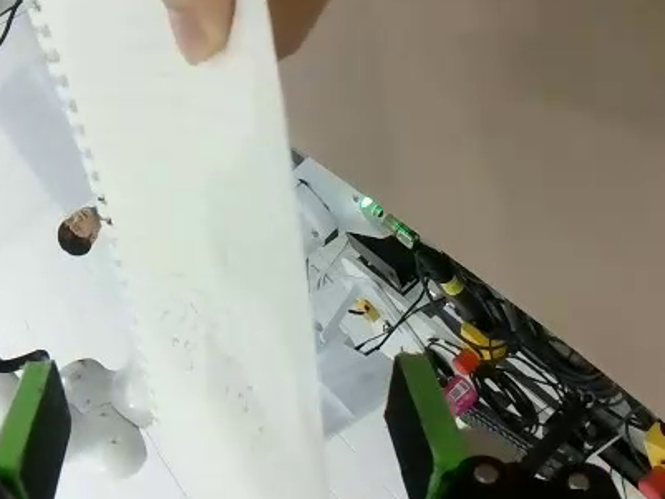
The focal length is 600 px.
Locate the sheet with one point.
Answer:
(194, 146)

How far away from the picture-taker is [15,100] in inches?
97.50

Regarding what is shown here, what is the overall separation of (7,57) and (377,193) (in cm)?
257.6

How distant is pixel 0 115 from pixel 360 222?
7.921 ft

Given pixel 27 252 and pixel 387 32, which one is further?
pixel 27 252

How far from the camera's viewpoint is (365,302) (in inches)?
51.19

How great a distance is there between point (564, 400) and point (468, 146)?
23.05 inches

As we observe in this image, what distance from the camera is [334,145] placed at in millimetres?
589

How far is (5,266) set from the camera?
2.898 metres

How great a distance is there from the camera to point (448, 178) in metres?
0.443

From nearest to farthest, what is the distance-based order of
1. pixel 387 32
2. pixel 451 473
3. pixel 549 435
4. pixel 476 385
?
1. pixel 451 473
2. pixel 387 32
3. pixel 549 435
4. pixel 476 385

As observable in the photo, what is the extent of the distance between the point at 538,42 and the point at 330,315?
1.063 metres

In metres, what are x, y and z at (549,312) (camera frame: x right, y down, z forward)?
(0.172, 0.050, 0.454)

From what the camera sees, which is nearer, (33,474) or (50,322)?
(33,474)

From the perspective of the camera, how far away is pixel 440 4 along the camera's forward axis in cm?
30.0

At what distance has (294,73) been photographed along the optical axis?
0.542m

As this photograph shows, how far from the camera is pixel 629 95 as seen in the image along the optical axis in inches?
9.30

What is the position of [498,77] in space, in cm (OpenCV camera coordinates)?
(9.0, -9.1, 30.7)
